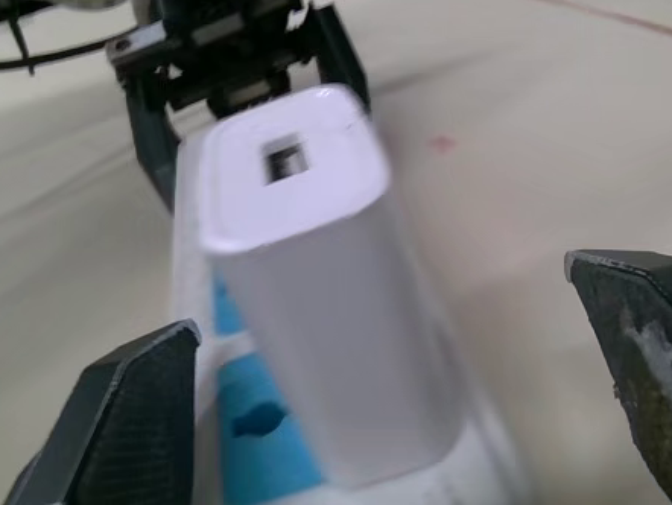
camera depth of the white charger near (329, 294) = 2.9 in
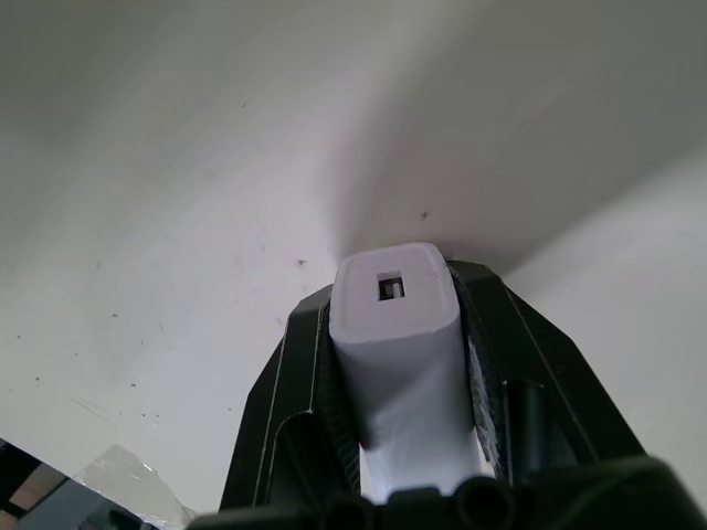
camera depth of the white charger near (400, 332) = 2.8 in
